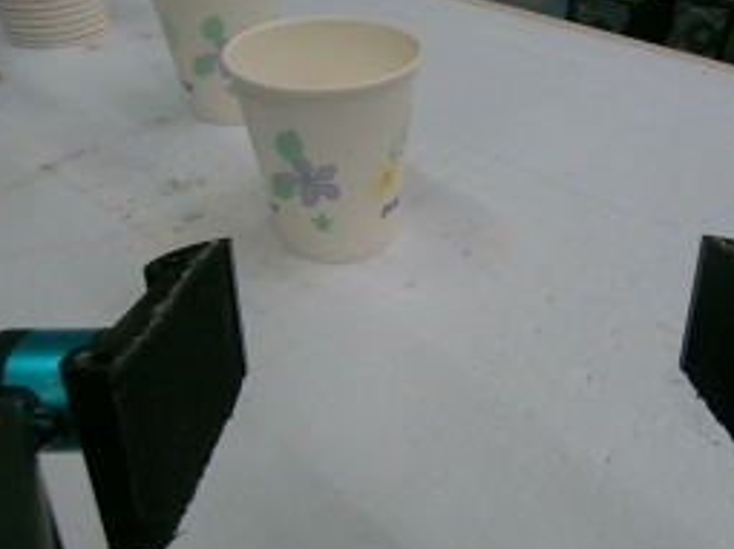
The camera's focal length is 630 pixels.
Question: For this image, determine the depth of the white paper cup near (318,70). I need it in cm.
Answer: approximately 26.0 centimeters

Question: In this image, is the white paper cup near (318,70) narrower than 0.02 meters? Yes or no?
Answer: no

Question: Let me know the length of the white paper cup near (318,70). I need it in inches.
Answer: approximately 3.8 inches

